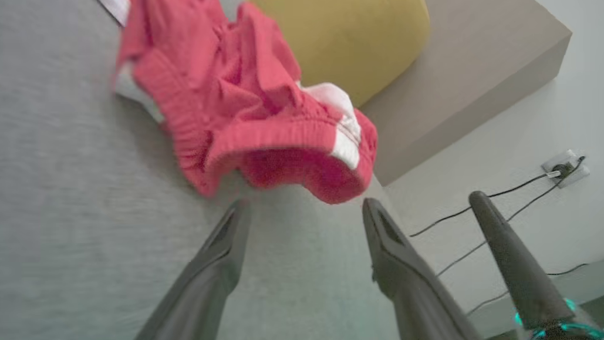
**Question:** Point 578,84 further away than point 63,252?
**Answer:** Yes

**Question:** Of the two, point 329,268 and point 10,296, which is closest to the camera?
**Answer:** Point 10,296

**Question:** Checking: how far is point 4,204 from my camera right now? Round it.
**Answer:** 10 cm

